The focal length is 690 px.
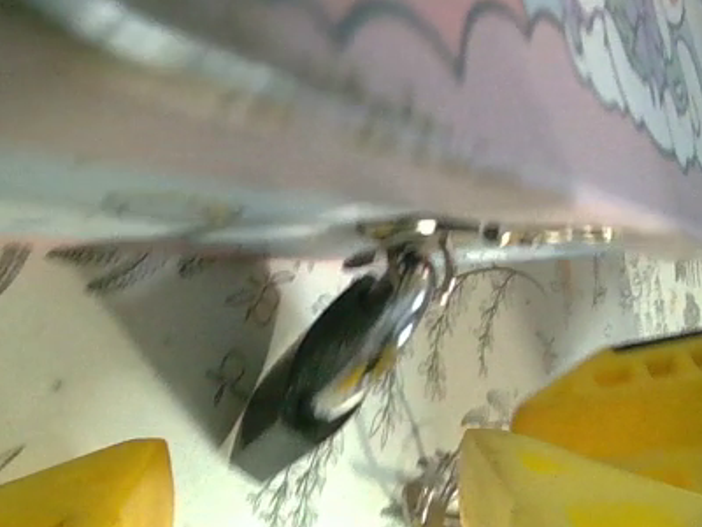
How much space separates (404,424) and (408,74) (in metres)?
0.145

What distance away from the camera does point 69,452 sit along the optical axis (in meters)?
0.097

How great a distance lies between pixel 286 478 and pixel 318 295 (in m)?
0.037

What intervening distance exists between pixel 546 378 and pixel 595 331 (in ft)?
0.209

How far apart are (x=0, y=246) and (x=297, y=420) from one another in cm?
4.8

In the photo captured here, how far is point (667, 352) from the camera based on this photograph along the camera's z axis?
182 mm

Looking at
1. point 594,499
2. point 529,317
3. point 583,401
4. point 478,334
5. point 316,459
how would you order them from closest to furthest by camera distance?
point 594,499
point 316,459
point 583,401
point 478,334
point 529,317

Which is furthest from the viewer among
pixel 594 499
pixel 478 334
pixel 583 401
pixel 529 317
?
pixel 529 317

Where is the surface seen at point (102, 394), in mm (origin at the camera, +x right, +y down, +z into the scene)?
(-38, 20, 102)

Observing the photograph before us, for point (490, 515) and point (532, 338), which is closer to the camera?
point (490, 515)

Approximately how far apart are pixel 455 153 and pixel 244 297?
93 mm

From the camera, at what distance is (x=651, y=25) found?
3.40 inches

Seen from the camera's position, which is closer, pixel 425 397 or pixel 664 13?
pixel 664 13

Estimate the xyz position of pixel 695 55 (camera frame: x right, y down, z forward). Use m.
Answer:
(0.055, -0.034, 0.111)

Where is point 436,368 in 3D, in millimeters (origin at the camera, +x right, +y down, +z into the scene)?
(22, 28, 187)

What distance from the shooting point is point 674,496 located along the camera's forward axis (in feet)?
0.247

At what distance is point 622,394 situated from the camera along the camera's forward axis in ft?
0.566

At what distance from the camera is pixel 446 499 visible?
185 millimetres

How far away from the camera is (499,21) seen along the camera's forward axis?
0.045 metres

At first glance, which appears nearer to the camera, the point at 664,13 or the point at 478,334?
the point at 664,13

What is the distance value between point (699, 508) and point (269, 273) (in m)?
0.084

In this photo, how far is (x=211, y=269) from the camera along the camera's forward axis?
12.2cm

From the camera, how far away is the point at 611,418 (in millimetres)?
174
